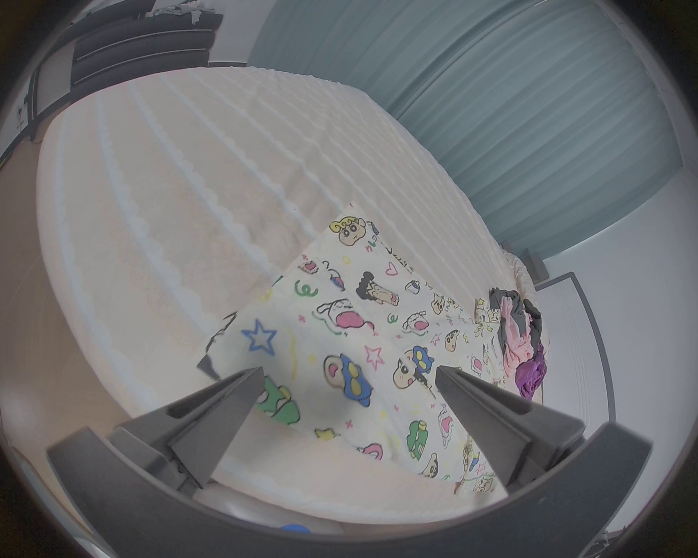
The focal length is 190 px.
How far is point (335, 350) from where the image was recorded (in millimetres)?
158

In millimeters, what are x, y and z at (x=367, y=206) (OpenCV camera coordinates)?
(32, -127, 318)

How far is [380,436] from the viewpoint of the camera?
0.480ft

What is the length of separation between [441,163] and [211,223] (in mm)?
1564

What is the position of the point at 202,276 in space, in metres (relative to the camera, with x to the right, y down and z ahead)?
(-0.126, -0.002, 0.137)

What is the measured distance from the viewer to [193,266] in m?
0.136

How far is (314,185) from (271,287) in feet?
0.580

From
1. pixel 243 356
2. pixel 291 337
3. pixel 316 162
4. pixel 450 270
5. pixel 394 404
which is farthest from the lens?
pixel 450 270

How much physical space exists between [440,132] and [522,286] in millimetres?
1183

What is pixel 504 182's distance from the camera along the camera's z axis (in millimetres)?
1062

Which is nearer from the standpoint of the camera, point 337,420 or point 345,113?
point 337,420

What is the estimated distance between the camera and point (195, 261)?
0.138 meters

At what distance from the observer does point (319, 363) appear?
14.4 centimetres

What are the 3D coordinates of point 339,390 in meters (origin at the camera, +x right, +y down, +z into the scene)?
(-0.008, 0.093, 0.143)

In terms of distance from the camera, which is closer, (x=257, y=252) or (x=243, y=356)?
(x=243, y=356)

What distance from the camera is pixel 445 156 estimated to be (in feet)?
3.781

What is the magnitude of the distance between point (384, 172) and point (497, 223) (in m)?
1.445

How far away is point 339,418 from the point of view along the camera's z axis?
133 millimetres

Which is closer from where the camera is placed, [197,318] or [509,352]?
[197,318]

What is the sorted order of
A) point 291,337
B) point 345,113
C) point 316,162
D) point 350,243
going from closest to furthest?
point 291,337 → point 350,243 → point 316,162 → point 345,113

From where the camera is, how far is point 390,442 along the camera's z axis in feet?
0.494

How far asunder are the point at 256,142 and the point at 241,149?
3.4 centimetres

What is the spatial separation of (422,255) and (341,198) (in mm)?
194
